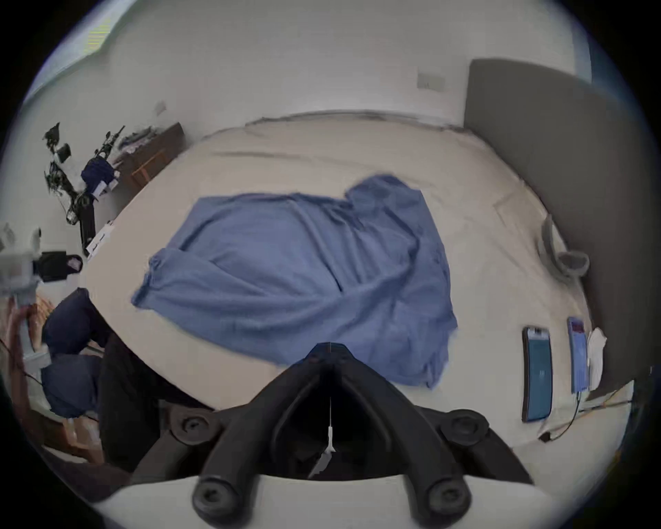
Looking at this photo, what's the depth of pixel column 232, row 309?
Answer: 28.3 centimeters.
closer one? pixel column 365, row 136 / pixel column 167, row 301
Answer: Pixel column 167, row 301.
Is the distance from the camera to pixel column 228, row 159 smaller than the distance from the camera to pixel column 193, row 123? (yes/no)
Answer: Yes.
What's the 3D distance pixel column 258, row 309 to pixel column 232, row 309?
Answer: 4.6 centimeters.
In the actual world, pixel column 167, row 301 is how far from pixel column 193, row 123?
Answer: 182.3 centimeters.
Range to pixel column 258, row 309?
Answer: 28.0 centimeters.
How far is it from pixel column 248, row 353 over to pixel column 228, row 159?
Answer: 82.4 centimeters.
